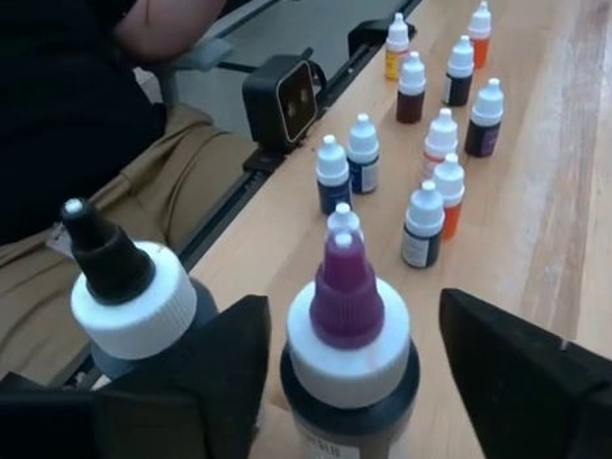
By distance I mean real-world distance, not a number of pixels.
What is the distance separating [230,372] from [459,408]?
12.8 centimetres

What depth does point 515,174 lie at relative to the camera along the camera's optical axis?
0.258 metres

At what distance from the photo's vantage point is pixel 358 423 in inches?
3.65

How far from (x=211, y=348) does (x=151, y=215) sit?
57.5 cm

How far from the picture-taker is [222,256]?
9.27 inches

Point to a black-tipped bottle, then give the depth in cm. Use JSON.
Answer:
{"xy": [132, 298], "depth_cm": 9.9}

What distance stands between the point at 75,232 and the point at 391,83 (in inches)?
12.29

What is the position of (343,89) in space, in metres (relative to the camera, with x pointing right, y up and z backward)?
(0.031, 0.116, -0.351)

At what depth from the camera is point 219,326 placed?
0.082 meters

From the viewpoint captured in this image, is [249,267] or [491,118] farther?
[491,118]

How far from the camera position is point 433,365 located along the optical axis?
179mm

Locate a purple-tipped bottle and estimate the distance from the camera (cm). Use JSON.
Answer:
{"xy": [348, 339], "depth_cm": 8.2}

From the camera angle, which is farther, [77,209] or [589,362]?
[77,209]

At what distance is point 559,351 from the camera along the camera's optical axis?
2.74 inches

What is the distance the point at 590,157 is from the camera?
26.1 centimetres

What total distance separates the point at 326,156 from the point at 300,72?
8.6 centimetres

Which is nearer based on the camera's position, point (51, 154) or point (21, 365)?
point (21, 365)

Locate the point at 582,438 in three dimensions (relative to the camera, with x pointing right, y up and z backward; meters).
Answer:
(0.038, -0.029, -0.057)

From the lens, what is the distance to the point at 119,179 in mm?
602
